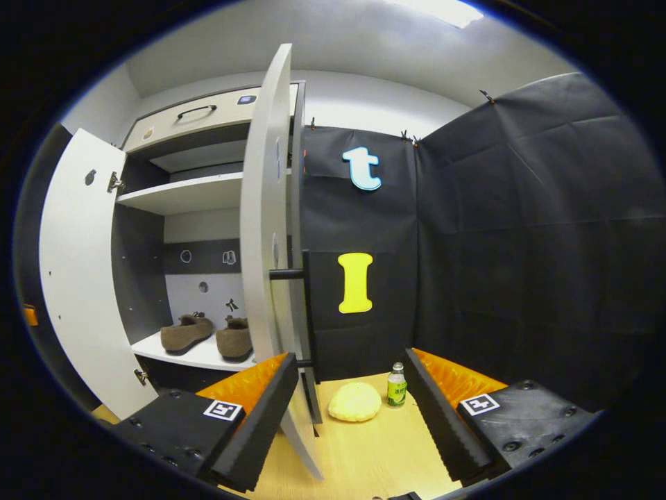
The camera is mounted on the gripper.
From the camera, how far is point column 343, row 419 (centimeters)? Number only.

50.4

Which has the larger distance to the camera, the small green bottle at column 396, row 392 or the shoes at column 184, row 334?

small green bottle

What's the camera depth reading for point column 485, row 333 (centimeters)? Number only.

66.9

Looking at this photo, is point column 211, row 186 or point column 479, row 114 farther from where the picture was taken?

point column 479, row 114

Would you say point column 353, row 226 sits under 70 centimeters away from the camera?

nope

